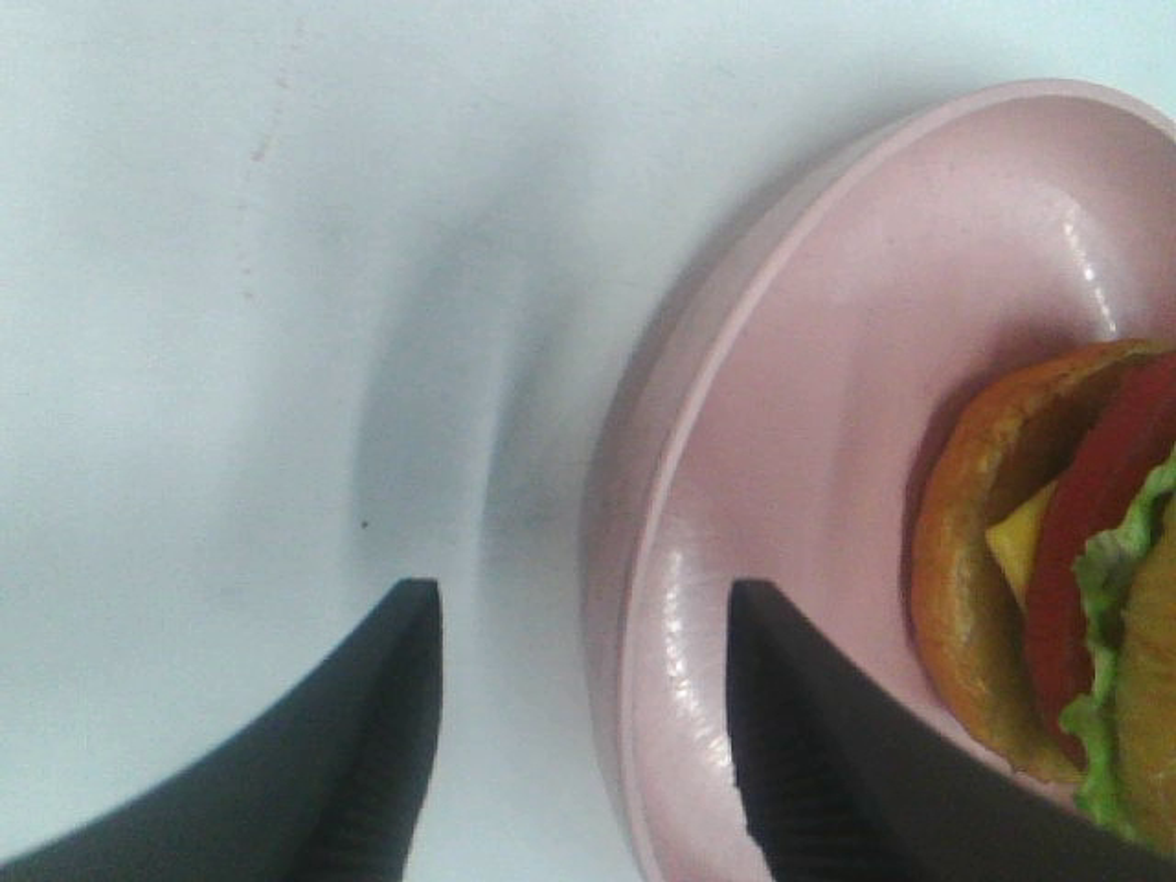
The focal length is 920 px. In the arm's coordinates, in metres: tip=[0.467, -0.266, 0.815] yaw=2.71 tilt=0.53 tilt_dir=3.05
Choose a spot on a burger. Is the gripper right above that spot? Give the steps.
Burger: at (1042, 546)
Where the gripper would land: (443, 531)
Gap right in the image ≈ 0.107 m
Gap up in the image ≈ -0.007 m
Image right, in the arm's axes = (cos(yaw), sin(yaw)) = (cos(2.71), sin(2.71)) = (-0.908, 0.418)
Image up, in the arm's axes = (-sin(yaw), cos(yaw)) = (-0.418, -0.908)
Move = gap right · image right + gap up · image up = 0.107 · (-0.908, 0.418) + (-0.007) · (-0.418, -0.908) = (-0.094, 0.051) m
New position = tip + move = (0.467, -0.266) + (-0.094, 0.051) = (0.373, -0.215) m
Length of the move = √((-0.094)² + 0.051²) = 0.107 m
Lined up (within 0.02 m)? 0.107 ≥ 0.02, so no
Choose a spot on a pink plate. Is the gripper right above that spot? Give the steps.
Pink plate: at (995, 234)
Where the gripper would land: (443, 531)
Gap right in the image ≈ 0.135 m
Gap up in the image ≈ 0.052 m
Image right, in the arm's axes = (cos(yaw), sin(yaw)) = (cos(2.71), sin(2.71)) = (-0.908, 0.418)
Image up, in the arm's axes = (-sin(yaw), cos(yaw)) = (-0.418, -0.908)
Move = gap right · image right + gap up · image up = 0.135 · (-0.908, 0.418) + 0.052 · (-0.418, -0.908) = (-0.144, 0.009) m
New position = tip + move = (0.467, -0.266) + (-0.144, 0.009) = (0.323, -0.257) m
Length of the move = √((-0.144)² + 0.009²) = 0.144 m
Lined up (within 0.02 m)? 0.144 ≥ 0.02, so no
